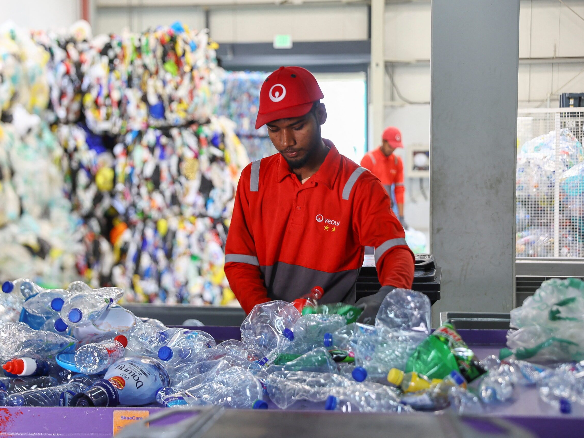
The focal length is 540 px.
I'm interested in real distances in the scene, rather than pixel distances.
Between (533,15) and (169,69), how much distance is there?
7613 mm

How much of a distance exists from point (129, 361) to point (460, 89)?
242cm

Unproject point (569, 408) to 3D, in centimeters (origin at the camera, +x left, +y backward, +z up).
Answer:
(-58, -113, -40)

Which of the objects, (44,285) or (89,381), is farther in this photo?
(44,285)

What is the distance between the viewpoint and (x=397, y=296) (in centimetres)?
166

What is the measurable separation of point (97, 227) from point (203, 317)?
1.63 metres

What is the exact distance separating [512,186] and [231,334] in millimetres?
1904

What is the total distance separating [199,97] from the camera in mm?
4613

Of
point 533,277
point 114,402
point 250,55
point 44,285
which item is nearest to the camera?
point 114,402

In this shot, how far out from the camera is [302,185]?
2.35 meters

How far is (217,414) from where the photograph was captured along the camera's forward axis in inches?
39.5

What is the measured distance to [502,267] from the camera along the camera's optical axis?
3056 mm

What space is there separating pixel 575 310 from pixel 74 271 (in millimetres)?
4328

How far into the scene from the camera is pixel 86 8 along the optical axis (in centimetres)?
949

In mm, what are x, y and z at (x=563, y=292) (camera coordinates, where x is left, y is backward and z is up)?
(-748, -1480, -204)

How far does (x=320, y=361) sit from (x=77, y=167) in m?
3.84

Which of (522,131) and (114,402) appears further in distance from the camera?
(522,131)

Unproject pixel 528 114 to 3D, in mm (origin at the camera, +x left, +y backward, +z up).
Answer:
(-1689, -3840, 747)

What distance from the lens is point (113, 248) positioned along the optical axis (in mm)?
4799

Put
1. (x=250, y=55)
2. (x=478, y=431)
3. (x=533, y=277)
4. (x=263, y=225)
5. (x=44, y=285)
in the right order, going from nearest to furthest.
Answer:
(x=478, y=431) < (x=263, y=225) < (x=533, y=277) < (x=44, y=285) < (x=250, y=55)

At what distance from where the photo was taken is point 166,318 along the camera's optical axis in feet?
12.3

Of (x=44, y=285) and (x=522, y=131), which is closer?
(x=522, y=131)

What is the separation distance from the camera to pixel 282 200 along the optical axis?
2359mm
